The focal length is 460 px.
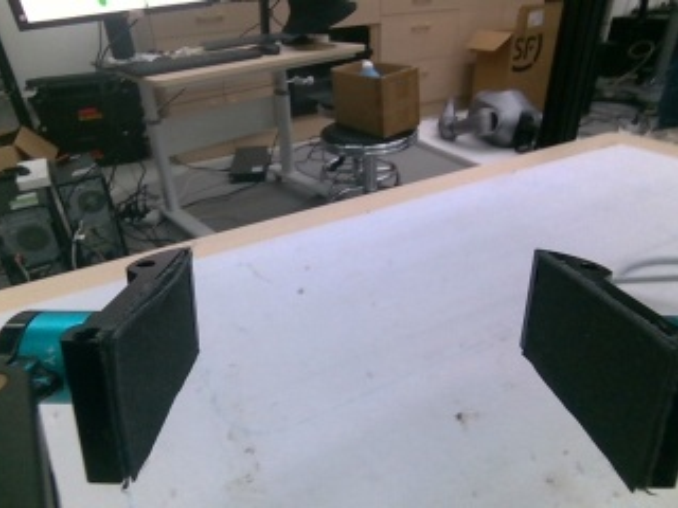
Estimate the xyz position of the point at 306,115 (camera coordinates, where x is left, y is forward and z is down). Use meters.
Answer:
(0.200, 2.764, -0.835)

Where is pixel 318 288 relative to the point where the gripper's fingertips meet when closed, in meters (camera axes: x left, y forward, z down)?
(0.021, 0.270, 0.022)

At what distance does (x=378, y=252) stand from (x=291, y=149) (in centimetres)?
178.9

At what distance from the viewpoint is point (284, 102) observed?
1.968 m

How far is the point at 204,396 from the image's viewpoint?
0.942 feet

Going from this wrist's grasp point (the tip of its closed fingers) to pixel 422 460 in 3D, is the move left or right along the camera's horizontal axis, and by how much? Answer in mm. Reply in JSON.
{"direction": "right", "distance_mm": 40}

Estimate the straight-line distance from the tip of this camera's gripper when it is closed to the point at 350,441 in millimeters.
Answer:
173

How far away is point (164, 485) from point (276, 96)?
1.906 metres

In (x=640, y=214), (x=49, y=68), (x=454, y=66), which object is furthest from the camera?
(x=454, y=66)

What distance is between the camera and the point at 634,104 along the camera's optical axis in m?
3.144

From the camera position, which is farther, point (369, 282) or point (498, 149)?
point (498, 149)

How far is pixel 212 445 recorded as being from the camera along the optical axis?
10.06 inches

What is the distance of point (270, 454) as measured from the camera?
25.1 centimetres

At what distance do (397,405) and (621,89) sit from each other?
3.738 meters

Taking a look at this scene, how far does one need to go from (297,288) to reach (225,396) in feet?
0.398

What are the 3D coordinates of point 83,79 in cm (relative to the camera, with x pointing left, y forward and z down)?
(133.8, 233.1, -91.6)

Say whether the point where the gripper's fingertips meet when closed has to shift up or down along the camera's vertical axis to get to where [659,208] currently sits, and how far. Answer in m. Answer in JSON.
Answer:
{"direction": "up", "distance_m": 0.055}

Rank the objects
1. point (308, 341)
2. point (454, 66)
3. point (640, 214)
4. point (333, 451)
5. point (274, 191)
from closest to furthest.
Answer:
point (333, 451), point (308, 341), point (640, 214), point (274, 191), point (454, 66)

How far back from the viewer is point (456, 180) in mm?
595

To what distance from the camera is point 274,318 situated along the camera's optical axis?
353 mm

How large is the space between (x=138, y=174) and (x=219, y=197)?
2.015ft

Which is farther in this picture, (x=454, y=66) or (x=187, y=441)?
(x=454, y=66)

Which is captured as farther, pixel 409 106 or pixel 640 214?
pixel 409 106

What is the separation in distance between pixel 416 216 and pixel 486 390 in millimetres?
242

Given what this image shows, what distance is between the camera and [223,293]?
15.06 inches

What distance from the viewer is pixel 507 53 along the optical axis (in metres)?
2.892

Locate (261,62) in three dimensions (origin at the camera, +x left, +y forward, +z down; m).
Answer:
(0.246, 1.445, -0.608)
